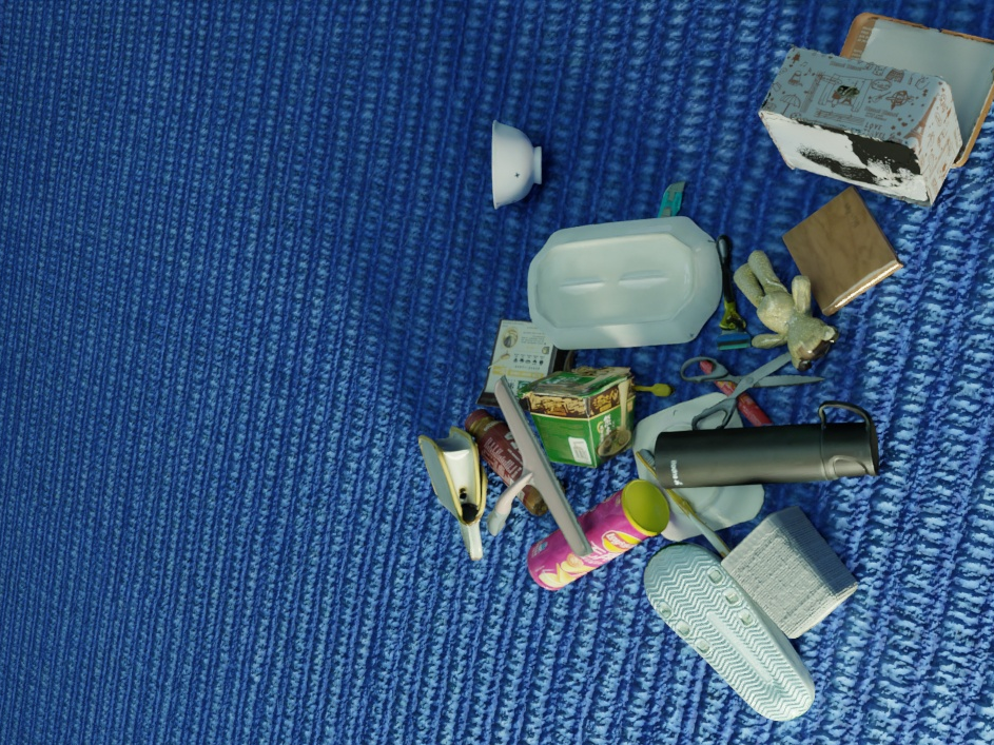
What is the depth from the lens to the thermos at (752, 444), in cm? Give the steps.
Edges: (654, 463), (877, 434)
True size across the view: about 25.1 cm
Apparent size = sqrt((877 - 654)^2 + (463 - 434)^2) = 225 px
Focal length: about 970 px
Distance from the camera = focal length * true size / apparent size = 970 * 25.1 / 225 = 108.2 cm
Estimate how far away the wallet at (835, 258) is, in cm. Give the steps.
Edges: (813, 213), (865, 291)
True size across the view: about 10.5 cm
Apparent size = sqrt((865 - 813)^2 + (291 - 213)^2) = 94 px
Distance from the camera = focal length * true size / apparent size = 970 * 10.5 / 94 = 108.4 cm
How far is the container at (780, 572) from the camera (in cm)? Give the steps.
Edges: (755, 527), (830, 613)
True size across the view: about 12.7 cm
Apparent size = sqrt((830 - 755)^2 + (613 - 527)^2) = 114 px
Distance from the camera = focal length * true size / apparent size = 970 * 12.7 / 114 = 108.1 cm
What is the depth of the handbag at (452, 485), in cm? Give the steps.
Edges: (443, 438), (480, 559)
True size across the view: about 17.6 cm
Apparent size = sqrt((480 - 443)^2 + (559 - 438)^2) = 127 px
Distance from the camera = focal length * true size / apparent size = 970 * 17.6 / 127 = 134.4 cm
